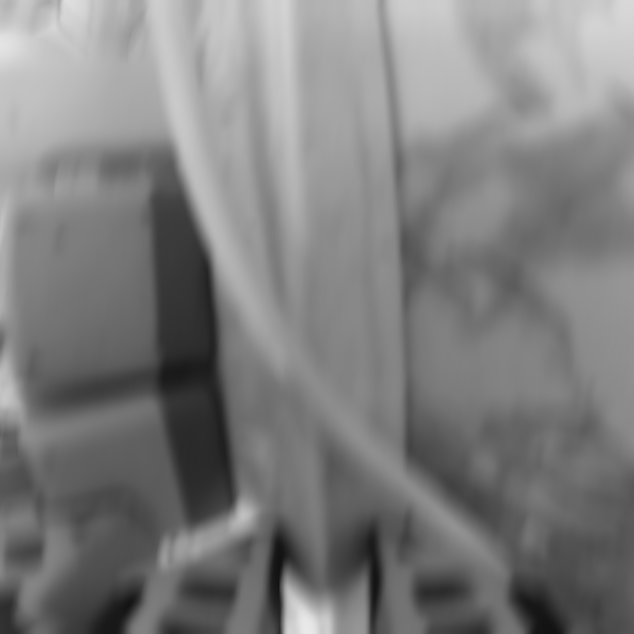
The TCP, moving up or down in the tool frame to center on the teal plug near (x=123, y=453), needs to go two centimetres up.
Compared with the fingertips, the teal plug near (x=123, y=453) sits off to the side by four centimetres left.
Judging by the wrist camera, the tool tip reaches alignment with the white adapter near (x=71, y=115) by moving up.
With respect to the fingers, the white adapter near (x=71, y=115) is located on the left.
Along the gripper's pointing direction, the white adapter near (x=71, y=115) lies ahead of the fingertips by three centimetres.
